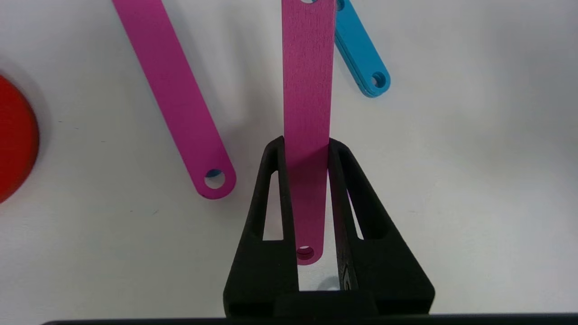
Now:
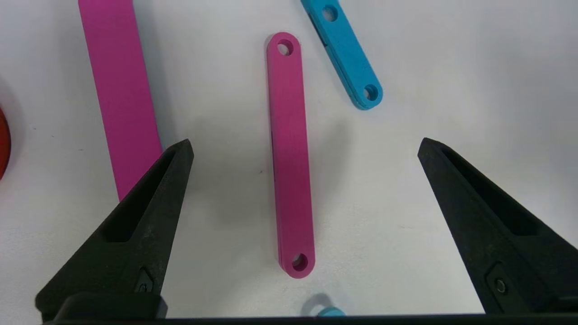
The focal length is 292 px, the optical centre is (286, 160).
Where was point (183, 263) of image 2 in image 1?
[204, 248]
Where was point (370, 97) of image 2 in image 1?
[378, 85]
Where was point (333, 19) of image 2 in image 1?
[340, 8]
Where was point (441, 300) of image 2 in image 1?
[449, 279]
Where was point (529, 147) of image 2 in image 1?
[531, 131]
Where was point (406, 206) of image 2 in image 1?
[414, 189]
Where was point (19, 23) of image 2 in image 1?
[41, 20]
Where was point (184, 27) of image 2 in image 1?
[197, 20]
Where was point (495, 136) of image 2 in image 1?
[498, 121]
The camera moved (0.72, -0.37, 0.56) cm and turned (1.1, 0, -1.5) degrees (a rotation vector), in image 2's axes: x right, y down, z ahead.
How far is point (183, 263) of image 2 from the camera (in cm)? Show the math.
Match in image 1: (204, 248)
Lens distortion: small
Corrected for the turn = (204, 248) rotated by (-1.1, 0, 1.5) degrees = (201, 252)
Disparity in x = 201 - 183 = 18 px
Pixels from centre = 201 - 286 = -85 px
Depth = (focal length * move right - pixels from centre * move ahead) / disparity = (292 * 0.72 - (-85) * 0.56) / 18 = (210.24 - (-47.6)) / 18 = 257.84 / 18 = 14.3 cm
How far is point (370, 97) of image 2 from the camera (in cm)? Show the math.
Match in image 1: (378, 85)
Lens distortion: small
Corrected for the turn = (378, 85) rotated by (-1.1, 0, 1.5) degrees = (379, 93)
Disparity in x = 379 - 370 = 9 px, too small to triangulate
Depth by eye: about 17.4 cm
